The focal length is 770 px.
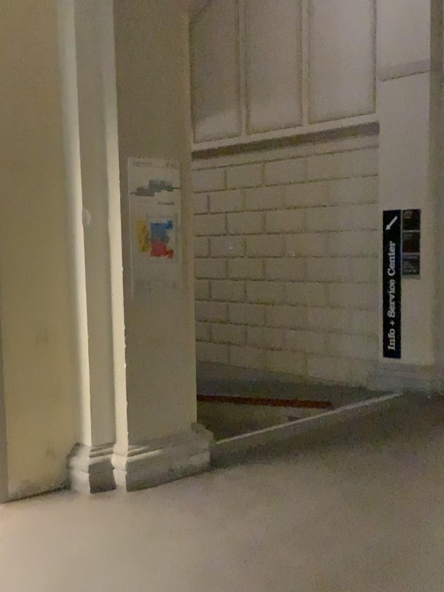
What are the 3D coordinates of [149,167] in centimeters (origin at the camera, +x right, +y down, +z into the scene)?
(-47, -82, 500)

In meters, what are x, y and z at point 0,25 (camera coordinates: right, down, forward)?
(-1.29, -1.57, 4.58)

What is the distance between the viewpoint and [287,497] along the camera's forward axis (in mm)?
4536

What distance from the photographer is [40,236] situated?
191 inches

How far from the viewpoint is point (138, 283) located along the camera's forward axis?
4913 mm

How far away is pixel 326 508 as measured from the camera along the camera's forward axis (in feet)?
14.3

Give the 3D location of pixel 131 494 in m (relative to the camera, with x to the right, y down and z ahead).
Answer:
(-0.56, 1.22, 4.74)

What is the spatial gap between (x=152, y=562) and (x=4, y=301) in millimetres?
1837

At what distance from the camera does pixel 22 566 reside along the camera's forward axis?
3.67 meters

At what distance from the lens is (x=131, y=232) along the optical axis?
16.0ft

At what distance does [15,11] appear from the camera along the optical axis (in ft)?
15.3

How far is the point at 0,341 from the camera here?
4599 mm

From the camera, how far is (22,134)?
4.68 metres
